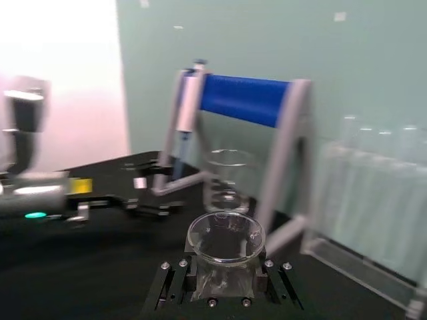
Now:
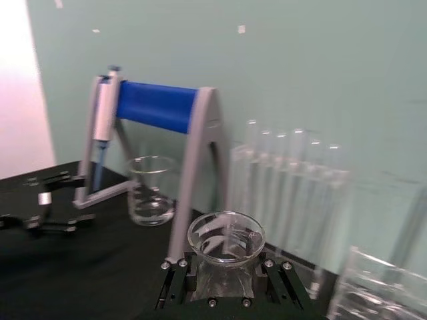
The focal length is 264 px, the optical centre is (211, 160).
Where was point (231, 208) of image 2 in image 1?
[316, 207]
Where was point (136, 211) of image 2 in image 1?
[213, 202]
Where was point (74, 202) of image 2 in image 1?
[152, 189]
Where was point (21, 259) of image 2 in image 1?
[112, 236]
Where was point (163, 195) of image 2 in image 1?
[237, 189]
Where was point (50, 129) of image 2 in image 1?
[127, 120]
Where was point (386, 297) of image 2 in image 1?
out of view
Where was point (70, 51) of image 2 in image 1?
[152, 47]
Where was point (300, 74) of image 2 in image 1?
[412, 64]
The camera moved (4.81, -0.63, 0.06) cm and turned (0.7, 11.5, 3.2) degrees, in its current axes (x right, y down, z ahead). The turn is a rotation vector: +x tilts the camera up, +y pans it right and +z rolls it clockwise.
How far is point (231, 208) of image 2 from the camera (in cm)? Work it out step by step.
Match in image 1: (316, 207)
Lens distortion: small
With the camera's turn undone = (316, 207) rotated by (-0.7, -11.5, -3.2) degrees = (261, 203)
Disparity in x = 261 - 231 = 30 px
Pixels from centre = 261 - 211 = 50 px
Depth = (focal length · move right - pixels from centre · move ahead) / disparity = (264 · 4.81 - 50 · 0.06) / 30 = (1269.84 - 3) / 30 = 1266.84 / 30 = 42.2 cm
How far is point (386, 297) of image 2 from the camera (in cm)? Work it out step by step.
Match in image 1: out of view, so can't triangulate
Depth by eye ≈ 35.1 cm
